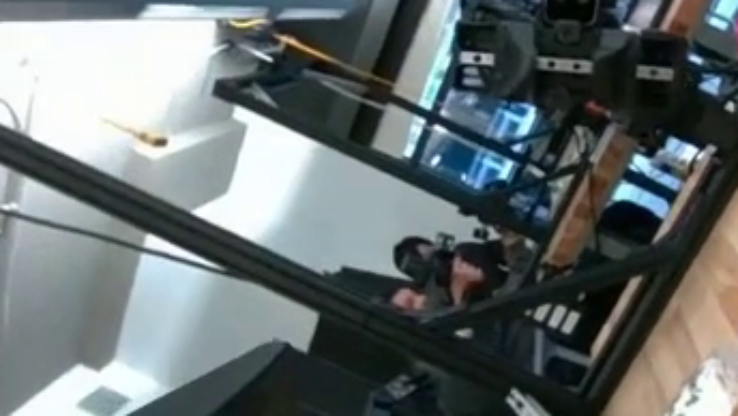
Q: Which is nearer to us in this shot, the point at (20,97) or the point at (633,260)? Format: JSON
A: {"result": "point at (633,260)"}
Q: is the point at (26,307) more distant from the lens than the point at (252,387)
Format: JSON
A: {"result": true}
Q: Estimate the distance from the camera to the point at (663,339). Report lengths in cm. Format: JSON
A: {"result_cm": 67}
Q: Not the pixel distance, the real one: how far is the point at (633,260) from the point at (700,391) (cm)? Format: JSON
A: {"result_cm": 26}
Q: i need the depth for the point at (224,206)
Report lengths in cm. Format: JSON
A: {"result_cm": 365}
